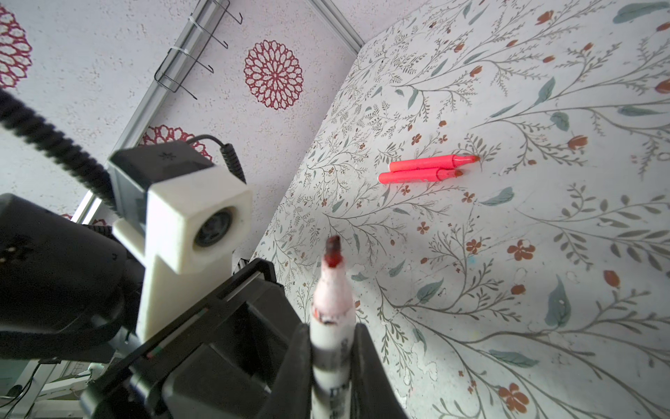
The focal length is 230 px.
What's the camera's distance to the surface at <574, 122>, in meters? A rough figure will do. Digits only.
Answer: 0.20
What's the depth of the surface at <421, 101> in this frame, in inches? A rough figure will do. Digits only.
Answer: 14
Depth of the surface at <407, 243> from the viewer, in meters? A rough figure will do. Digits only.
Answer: 0.27
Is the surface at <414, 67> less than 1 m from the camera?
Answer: yep
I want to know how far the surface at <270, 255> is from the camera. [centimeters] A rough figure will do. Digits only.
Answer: 56
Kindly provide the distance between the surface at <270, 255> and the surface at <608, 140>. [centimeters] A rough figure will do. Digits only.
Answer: 55
